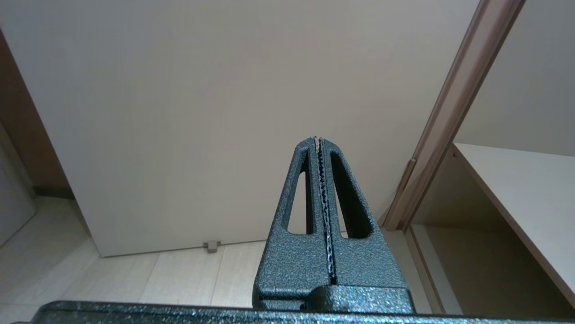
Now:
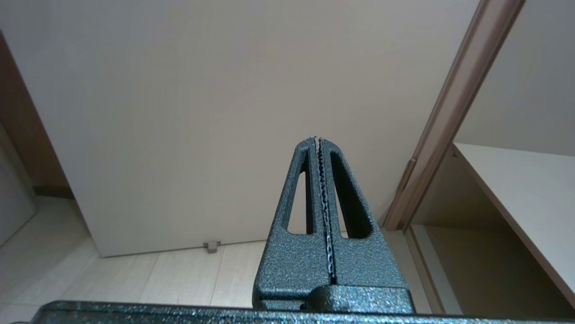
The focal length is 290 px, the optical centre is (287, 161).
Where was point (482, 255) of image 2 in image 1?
[482, 255]
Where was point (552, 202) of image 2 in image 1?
[552, 202]
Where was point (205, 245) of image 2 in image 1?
[205, 245]
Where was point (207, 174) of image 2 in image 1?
[207, 175]
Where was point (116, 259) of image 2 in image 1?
[116, 259]
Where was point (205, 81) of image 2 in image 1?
[204, 81]
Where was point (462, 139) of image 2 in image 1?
[462, 139]
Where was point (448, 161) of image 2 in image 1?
[448, 161]
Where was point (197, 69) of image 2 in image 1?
[197, 70]
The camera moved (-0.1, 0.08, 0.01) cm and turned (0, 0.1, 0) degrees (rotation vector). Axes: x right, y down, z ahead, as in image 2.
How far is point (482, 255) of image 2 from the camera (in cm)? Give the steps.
Match in image 1: (482, 255)
Lens distortion: small
With the camera's turn undone = (482, 255) rotated by (0, -0.1, 0) degrees = (481, 255)
Parallax in x = 481 - 482 = -1 px, too small to triangulate
Estimated depth: about 90.2 cm
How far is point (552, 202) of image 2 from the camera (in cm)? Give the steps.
Match in image 1: (552, 202)
Lens distortion: too large to triangulate
Estimated depth: about 57.6 cm
